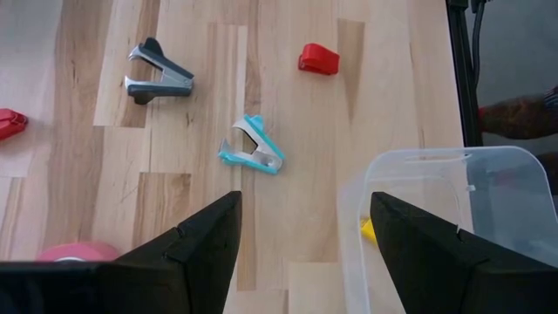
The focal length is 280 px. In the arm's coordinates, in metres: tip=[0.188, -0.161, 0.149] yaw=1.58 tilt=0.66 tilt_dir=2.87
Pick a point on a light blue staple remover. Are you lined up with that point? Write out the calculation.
Light blue staple remover: pixel (269, 160)
Going straight down, the gripper lands at: (259, 227)
Offset right in the picture ≈ 0.007 m
Offset up in the picture ≈ 0.057 m
Picture right, in the arm's axes = (cos(yaw), sin(yaw)) = (cos(1.58), sin(1.58)) = (-0.009, 1.000)
Picture up, in the arm's axes = (-sin(yaw), cos(yaw)) = (-1.000, -0.009)
Move = offset right · picture right + offset up · picture up = 0.007 · (-0.009, 1.000) + 0.057 · (-1.000, -0.009) = (-0.057, 0.006) m
New position = tip + move = (0.188, -0.161) + (-0.057, 0.006) = (0.131, -0.155) m
Distance to move = √((-0.057)² + 0.006²) = 0.057 m
Lined up (within 0.02 m)? 0.057 ≥ 0.02, so no
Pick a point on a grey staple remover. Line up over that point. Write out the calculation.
Grey staple remover: pixel (178, 80)
Going straight down, the gripper lands at: (259, 227)
Offset right in the picture ≈ -0.077 m
Offset up in the picture ≈ 0.127 m
Picture right, in the arm's axes = (cos(yaw), sin(yaw)) = (cos(1.58), sin(1.58)) = (-0.009, 1.000)
Picture up, in the arm's axes = (-sin(yaw), cos(yaw)) = (-1.000, -0.009)
Move = offset right · picture right + offset up · picture up = -0.077 · (-0.009, 1.000) + 0.127 · (-1.000, -0.009) = (-0.126, -0.078) m
New position = tip + move = (0.188, -0.161) + (-0.126, -0.078) = (0.062, -0.239) m
Distance to move = √((-0.126)² + (-0.078)²) = 0.148 m
Lined up before moving (within 0.02 m)? 0.148 ≥ 0.02, so no
